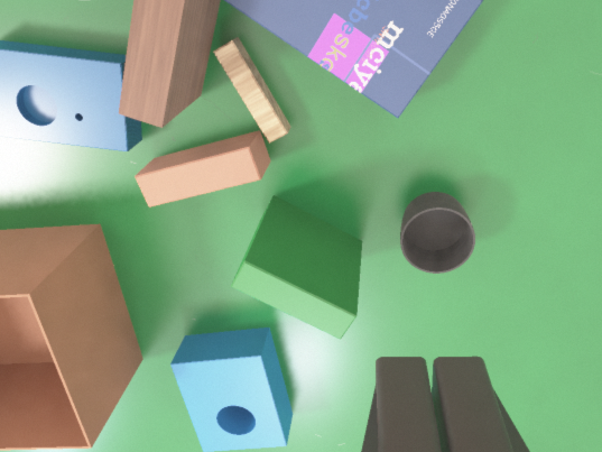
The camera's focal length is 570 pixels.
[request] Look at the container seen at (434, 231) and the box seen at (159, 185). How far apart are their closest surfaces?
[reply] About 3 inches.
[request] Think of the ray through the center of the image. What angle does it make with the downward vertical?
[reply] About 27 deg.
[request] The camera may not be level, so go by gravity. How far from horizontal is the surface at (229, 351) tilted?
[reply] About 90 deg.
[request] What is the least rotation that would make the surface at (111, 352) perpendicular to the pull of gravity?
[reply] About 90 deg.
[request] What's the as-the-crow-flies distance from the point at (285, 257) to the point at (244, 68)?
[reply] About 4 inches.
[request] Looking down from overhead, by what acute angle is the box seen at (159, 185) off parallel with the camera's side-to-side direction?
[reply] About 18 deg.
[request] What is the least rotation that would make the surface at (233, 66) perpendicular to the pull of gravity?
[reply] About 0 deg.
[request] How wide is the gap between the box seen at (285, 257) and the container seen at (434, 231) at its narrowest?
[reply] About 1 inch.
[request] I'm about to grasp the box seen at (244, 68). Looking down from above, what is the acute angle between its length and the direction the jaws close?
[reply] About 63 deg.
